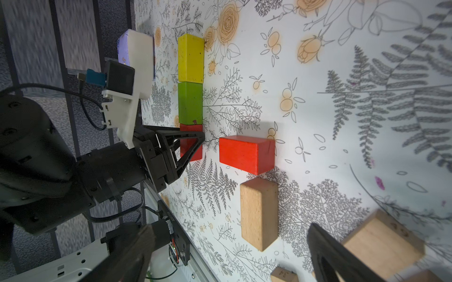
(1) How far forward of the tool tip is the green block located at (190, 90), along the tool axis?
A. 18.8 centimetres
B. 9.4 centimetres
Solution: A
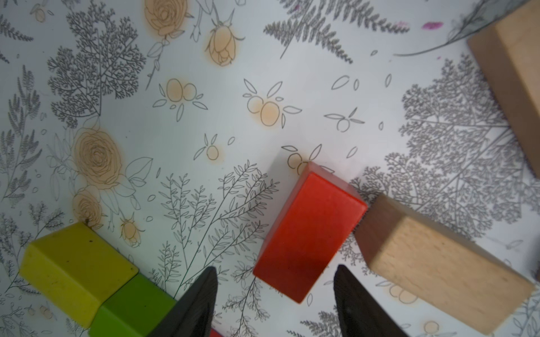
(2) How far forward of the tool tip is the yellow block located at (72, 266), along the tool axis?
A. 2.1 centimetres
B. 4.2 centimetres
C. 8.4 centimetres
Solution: A
